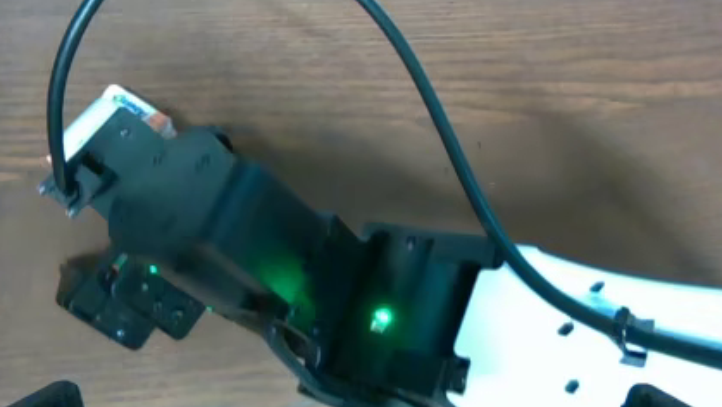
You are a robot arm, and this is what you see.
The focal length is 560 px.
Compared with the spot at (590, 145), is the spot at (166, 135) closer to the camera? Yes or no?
Yes
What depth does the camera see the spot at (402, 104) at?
466 millimeters
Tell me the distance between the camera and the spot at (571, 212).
455 millimeters
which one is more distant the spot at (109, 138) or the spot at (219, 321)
The spot at (219, 321)
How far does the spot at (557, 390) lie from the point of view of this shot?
201 millimeters
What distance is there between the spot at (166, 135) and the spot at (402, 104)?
189 millimeters
